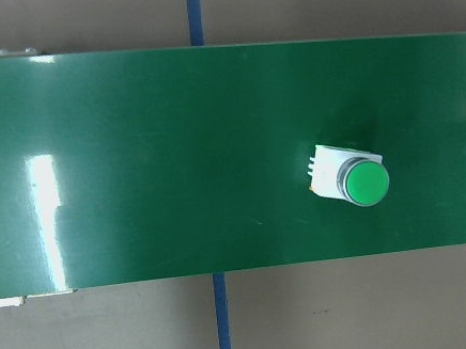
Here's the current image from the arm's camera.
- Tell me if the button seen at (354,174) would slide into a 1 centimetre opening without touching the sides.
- No
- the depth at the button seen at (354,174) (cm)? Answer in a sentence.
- Along the camera's viewing axis, the button seen at (354,174) is 29.9 centimetres out.
